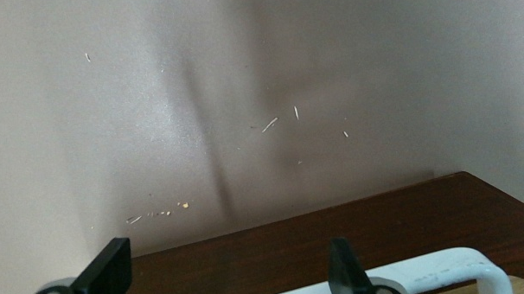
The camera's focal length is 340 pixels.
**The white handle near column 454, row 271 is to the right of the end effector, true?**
yes

